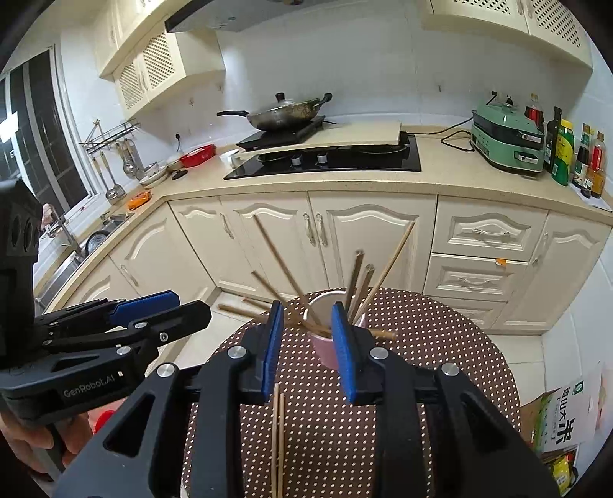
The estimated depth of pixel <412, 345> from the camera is three hundred thirty-seven millimetres.
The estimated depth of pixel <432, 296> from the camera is eight hundred twenty-five millimetres.
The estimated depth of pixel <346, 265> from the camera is eight hundred ninety-four millimetres.
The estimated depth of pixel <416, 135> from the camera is eight hundred eighty-five millimetres.
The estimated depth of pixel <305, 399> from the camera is three hundred five millimetres.
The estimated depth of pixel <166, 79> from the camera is eight hundred thirty-six millimetres.
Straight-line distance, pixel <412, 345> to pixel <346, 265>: five hundred sixty-six millimetres.
